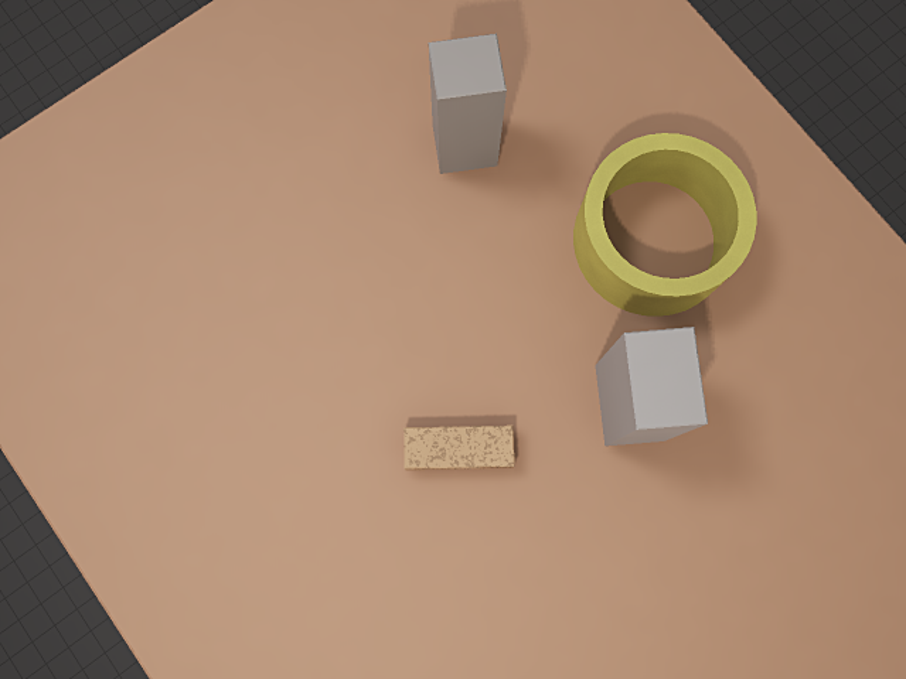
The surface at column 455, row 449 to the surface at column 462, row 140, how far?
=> 6.9 in.
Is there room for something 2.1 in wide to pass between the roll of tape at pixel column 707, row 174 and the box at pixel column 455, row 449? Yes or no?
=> Yes.
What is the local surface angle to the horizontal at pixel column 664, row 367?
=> 0 deg.
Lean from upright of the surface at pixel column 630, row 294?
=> 0 deg.
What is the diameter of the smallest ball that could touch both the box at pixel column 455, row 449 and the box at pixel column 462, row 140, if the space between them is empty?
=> 6.2 in.
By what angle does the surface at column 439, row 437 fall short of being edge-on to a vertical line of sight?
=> 90 deg.
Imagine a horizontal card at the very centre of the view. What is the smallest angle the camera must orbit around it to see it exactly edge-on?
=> 78 deg.
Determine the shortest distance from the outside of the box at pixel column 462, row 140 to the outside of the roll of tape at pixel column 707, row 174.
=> 2.3 in.
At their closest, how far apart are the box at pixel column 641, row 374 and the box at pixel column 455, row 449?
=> 2.1 in.
